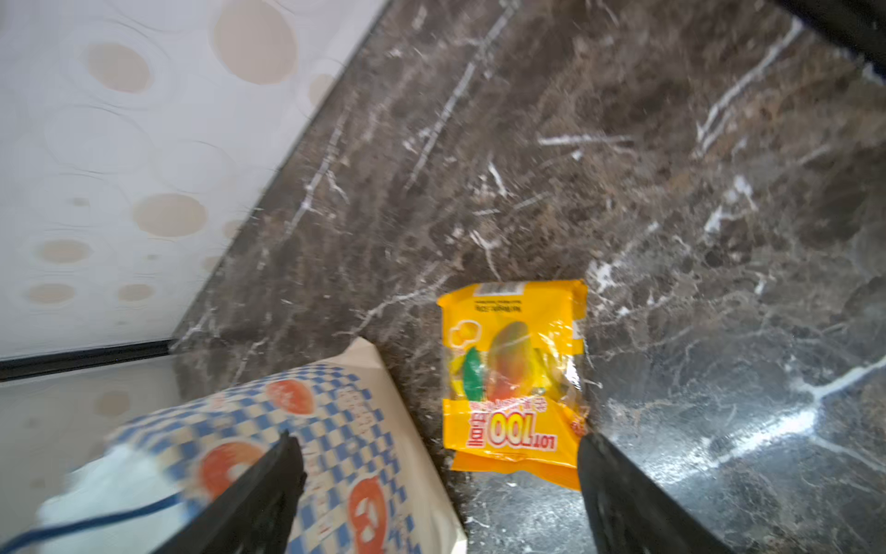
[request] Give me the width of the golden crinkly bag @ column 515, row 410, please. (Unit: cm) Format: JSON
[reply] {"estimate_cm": 12.1}
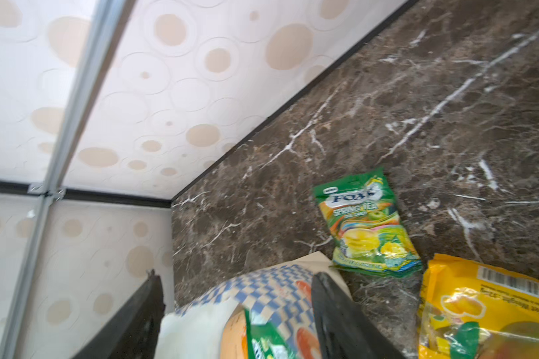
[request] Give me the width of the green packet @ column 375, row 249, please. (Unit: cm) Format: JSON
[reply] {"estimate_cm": 10.2}
